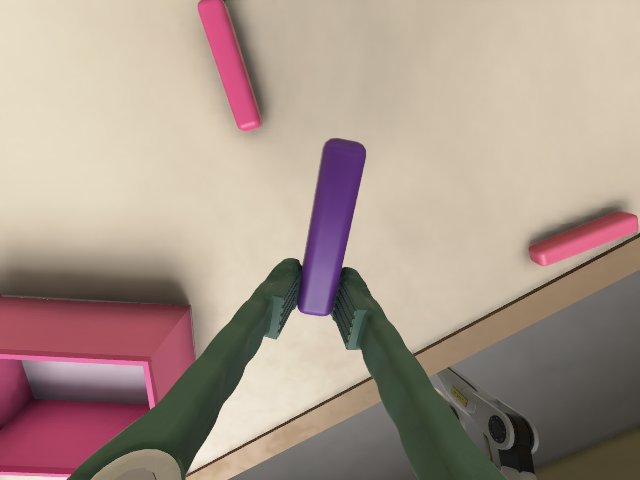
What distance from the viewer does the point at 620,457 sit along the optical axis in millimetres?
1447

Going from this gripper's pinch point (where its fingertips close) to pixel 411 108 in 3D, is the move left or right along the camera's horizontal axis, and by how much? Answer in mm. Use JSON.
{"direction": "right", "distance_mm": 89}

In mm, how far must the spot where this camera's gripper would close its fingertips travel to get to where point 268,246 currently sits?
146

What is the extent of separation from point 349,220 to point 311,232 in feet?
0.069

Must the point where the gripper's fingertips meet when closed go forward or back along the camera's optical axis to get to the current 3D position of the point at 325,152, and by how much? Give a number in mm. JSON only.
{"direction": "back", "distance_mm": 39}

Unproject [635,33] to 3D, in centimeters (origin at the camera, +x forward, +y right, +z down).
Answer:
(24.5, 27.7, -18.1)

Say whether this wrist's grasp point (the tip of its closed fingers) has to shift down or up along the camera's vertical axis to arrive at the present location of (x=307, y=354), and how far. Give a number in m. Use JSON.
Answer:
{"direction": "down", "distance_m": 0.117}

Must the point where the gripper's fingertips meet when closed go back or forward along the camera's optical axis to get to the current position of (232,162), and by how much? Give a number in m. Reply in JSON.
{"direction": "forward", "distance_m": 0.104}

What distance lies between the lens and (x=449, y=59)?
251 mm

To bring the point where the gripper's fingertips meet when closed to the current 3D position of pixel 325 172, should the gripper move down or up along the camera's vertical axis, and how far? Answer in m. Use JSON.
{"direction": "up", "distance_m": 0.062}

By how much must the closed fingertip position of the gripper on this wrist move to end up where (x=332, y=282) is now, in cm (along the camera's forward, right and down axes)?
(-1.9, 0.9, -0.6)

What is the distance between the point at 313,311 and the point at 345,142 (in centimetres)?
9.3

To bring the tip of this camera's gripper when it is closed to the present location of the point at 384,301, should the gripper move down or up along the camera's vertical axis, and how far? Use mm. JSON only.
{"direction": "down", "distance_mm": 44}

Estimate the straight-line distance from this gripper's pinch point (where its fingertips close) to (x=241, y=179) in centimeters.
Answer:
16.2

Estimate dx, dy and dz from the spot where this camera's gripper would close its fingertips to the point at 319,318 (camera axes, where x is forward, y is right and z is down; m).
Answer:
(0.165, 0.002, 0.066)

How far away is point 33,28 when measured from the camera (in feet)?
0.788

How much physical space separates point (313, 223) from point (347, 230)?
0.018 m

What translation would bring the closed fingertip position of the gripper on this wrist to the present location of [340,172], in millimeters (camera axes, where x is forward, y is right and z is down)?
(-39, 12, -62)

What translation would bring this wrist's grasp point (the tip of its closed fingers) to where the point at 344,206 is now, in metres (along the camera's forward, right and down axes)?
(-0.033, 0.015, -0.046)

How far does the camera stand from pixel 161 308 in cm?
32.1
